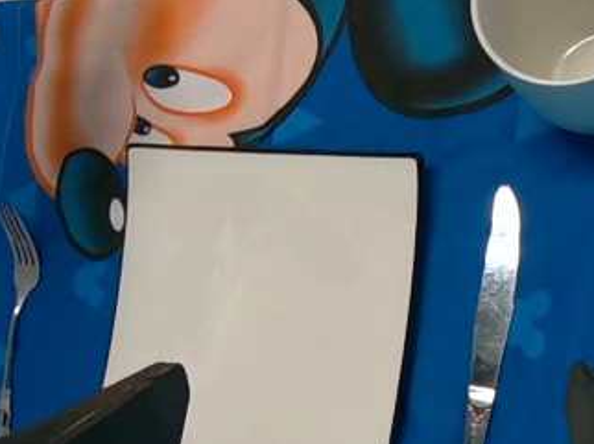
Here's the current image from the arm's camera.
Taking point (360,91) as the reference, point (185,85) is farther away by 3.0 inches.
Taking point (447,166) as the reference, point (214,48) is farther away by 4.2 inches.
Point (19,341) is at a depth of 22.2 inches.
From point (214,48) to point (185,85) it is 1.3 inches.
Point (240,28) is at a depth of 19.9 inches.
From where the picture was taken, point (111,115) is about 21.9 inches away.
